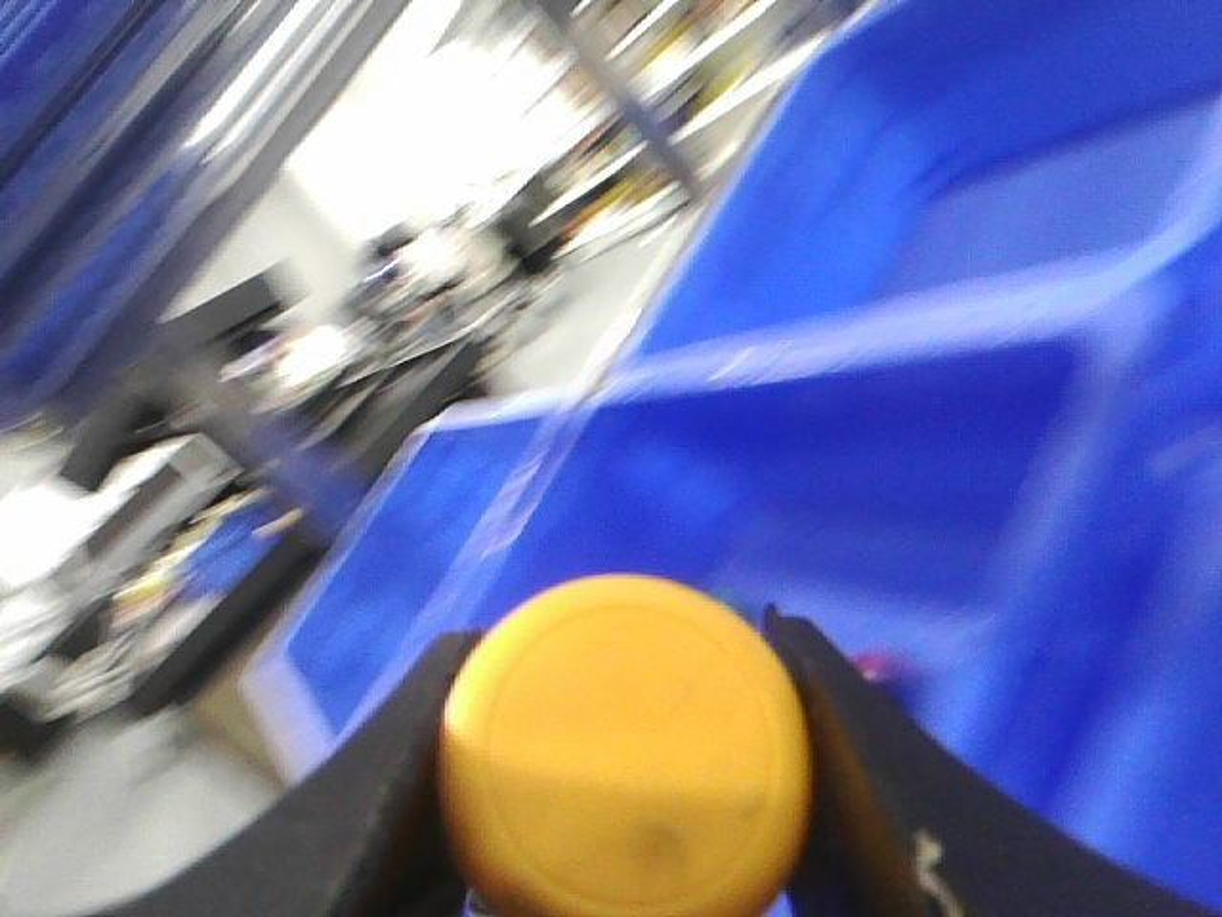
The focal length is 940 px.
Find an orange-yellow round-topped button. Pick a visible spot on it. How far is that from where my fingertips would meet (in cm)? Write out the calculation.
Where the fingertips would meet: pixel (629, 694), depth ~ 11.7 cm
Orange-yellow round-topped button: pixel (631, 772), depth ~ 8.9 cm
Forward = object depth - fingertip depth = 8.9 - 11.7 = -2.8 cm
Right of the fingertips ~ -0.1 cm
Down from the fingertips ~ 0.0 cm
Straight-line distance = sqrt(forward**2 + right**2 + down**2) = sqrt((-2.8)**2 + (-0.1)**2 + 0.0**2) = 2.8 cm
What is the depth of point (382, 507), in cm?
105.6
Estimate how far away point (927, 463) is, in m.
0.48
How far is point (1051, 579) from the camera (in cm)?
27.9
